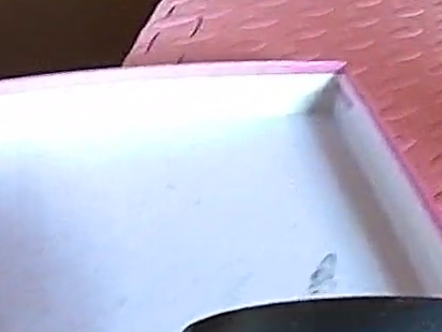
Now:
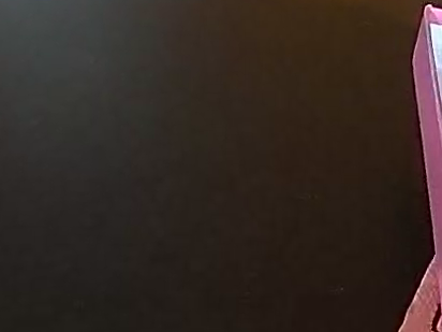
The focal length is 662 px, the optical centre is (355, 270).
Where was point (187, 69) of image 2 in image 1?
out of view
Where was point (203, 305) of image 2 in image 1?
out of view
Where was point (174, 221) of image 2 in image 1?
out of view
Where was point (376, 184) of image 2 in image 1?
out of view
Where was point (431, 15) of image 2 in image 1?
out of view
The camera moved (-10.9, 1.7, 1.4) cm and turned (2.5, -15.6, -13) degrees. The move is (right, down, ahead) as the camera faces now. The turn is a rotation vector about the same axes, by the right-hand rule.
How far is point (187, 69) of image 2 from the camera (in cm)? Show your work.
Same point in image 1: out of view, so can't triangulate
Estimated depth ≈ 33.1 cm
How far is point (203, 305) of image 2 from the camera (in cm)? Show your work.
Same point in image 1: out of view, so can't triangulate
Estimated depth ≈ 23.1 cm
